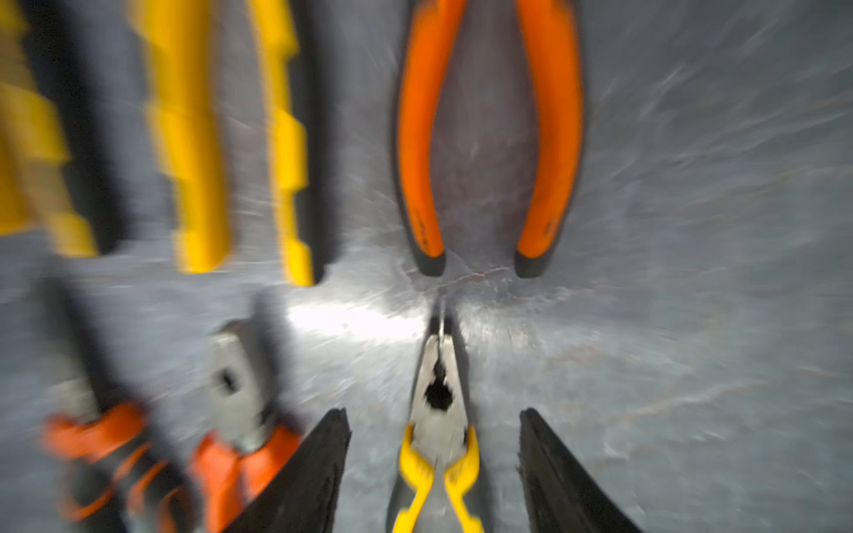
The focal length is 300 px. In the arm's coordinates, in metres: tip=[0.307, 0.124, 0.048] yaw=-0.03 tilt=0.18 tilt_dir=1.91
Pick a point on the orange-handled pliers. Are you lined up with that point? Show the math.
Orange-handled pliers: pixel (424, 60)
Spot straight below the gripper: (434, 377)
Error right in the picture: about -0.003 m
Error up in the picture: about 0.101 m
Picture right, in the arm's axes = (cos(yaw), sin(yaw)) = (cos(-0.03), sin(-0.03)) = (1.000, -0.030)
Picture up, in the arm's axes = (-sin(yaw), cos(yaw)) = (0.030, 1.000)
Move = error right * picture right + error up * picture up = -0.003 * (1.000, -0.030) + 0.101 * (0.030, 1.000) = (0.000, 0.101) m
Goal = tip + move = (0.307, 0.124) + (0.000, 0.101) = (0.307, 0.225) m
Length of the move = sqrt(0.000^2 + 0.101^2) = 0.101 m
Lined up (within 0.02 m)? 0.101 >= 0.02, so no
